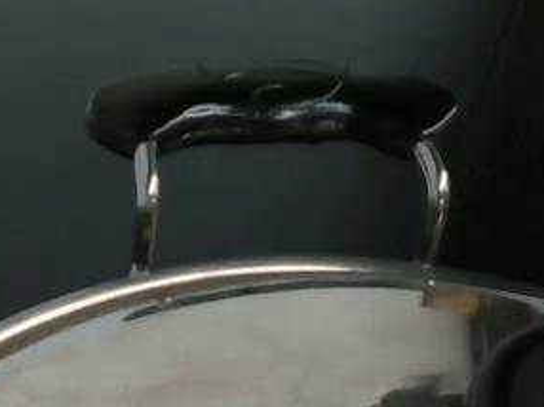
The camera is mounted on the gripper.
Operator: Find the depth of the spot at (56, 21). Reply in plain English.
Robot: It's roughly 25.7 inches from the lens.
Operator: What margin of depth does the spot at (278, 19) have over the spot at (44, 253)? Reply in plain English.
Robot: Something like 8.2 inches.
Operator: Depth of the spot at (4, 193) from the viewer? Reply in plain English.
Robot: About 20.0 inches.
